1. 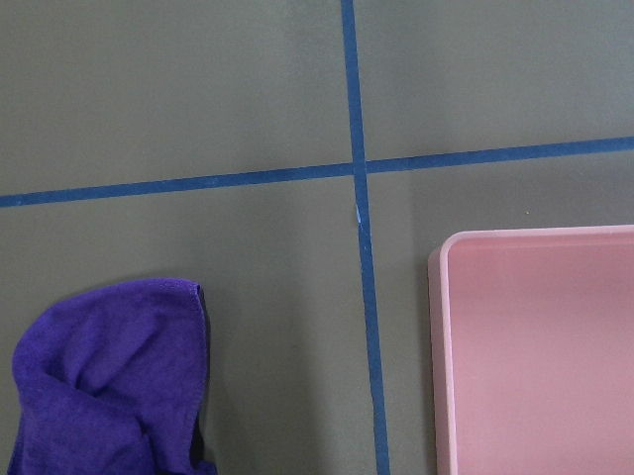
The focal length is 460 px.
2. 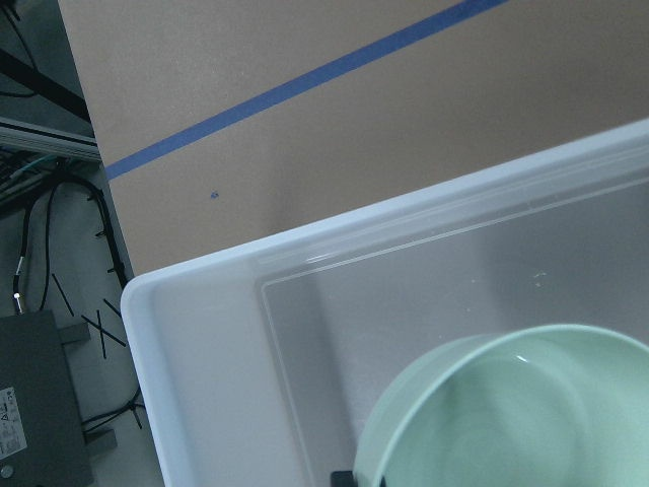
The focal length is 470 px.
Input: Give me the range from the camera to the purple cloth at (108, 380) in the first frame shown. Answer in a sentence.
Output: It's about 37cm away.
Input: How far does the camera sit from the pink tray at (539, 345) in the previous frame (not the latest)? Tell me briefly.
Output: Depth: 35cm.
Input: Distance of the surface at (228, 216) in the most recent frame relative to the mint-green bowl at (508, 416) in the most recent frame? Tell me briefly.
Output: Somewhere around 20cm.
